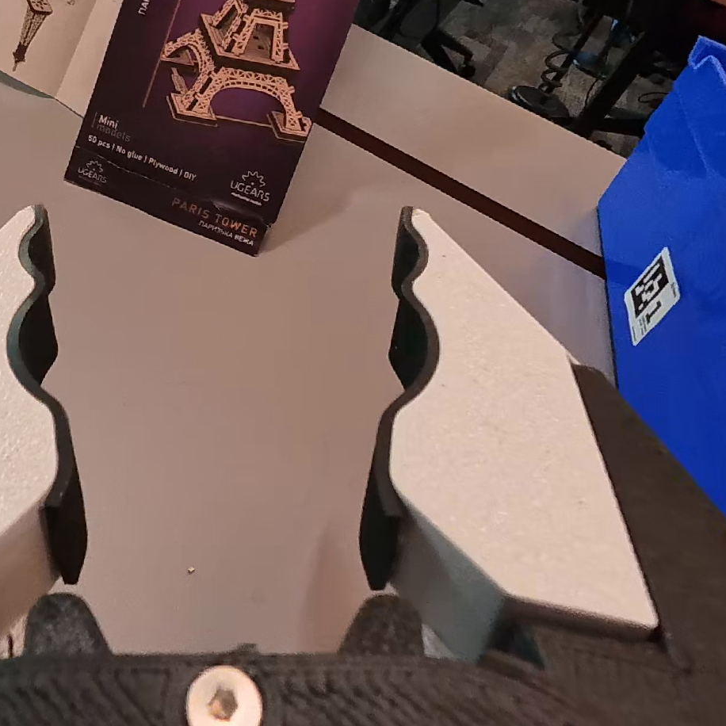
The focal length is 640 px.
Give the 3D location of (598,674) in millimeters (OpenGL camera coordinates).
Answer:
(19, -26, -66)

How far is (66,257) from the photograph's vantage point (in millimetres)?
219

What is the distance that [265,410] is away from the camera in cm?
21.9

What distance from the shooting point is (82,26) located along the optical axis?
0.846ft

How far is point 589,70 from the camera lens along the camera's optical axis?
101.74 inches

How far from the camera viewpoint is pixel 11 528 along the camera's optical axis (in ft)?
0.21

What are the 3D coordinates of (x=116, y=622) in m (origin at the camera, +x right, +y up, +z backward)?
(-0.062, -0.062, -0.160)

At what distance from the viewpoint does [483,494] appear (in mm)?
78

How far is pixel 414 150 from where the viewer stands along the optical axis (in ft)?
1.25

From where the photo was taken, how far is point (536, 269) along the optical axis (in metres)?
0.35

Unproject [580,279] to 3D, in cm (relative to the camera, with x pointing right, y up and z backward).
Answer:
(10.7, 4.8, -35.9)

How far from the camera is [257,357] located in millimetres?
231
